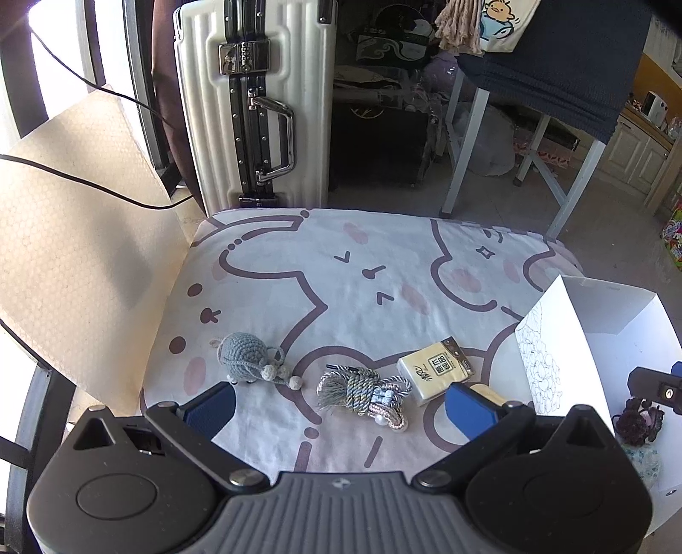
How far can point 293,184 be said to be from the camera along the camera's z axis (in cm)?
49.4

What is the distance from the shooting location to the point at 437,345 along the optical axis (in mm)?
343

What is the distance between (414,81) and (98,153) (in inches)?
36.85

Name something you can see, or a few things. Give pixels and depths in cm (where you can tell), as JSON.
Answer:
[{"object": "black cable", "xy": [86, 183]}, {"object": "grey crocheted mouse", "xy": [245, 356], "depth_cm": 30.0}, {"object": "white ribbed suitcase", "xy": [252, 107], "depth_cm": 36.7}, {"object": "cartoon-print cloth", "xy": [341, 277], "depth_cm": 42.4}, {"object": "yellow tissue pack", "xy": [435, 369], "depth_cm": 32.2}]

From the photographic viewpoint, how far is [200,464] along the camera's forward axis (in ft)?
0.208

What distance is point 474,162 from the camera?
0.955m

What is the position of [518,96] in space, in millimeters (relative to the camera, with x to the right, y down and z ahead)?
(374, -452, 475)

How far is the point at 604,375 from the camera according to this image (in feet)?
1.163

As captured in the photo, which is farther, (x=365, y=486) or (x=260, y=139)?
(x=260, y=139)

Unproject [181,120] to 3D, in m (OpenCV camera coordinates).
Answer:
(-0.265, -0.320, 0.414)

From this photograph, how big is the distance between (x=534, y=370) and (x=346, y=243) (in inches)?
12.26

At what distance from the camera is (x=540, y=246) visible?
0.499 metres

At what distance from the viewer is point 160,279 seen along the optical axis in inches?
15.80

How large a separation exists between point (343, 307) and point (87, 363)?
1.030ft

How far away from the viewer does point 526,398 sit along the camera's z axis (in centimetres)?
33.4

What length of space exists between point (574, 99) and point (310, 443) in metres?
0.800

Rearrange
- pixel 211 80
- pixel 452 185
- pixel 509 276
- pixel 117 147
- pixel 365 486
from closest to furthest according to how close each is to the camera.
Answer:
pixel 365 486, pixel 117 147, pixel 211 80, pixel 509 276, pixel 452 185

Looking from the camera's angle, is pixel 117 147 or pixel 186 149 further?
pixel 186 149
